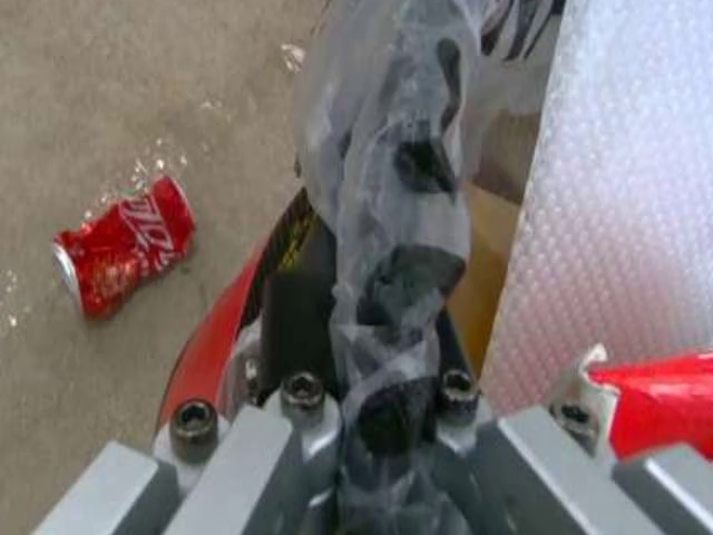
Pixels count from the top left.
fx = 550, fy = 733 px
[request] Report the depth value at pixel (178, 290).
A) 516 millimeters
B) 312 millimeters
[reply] A) 516 millimeters
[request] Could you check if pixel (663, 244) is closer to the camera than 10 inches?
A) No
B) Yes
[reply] B) Yes
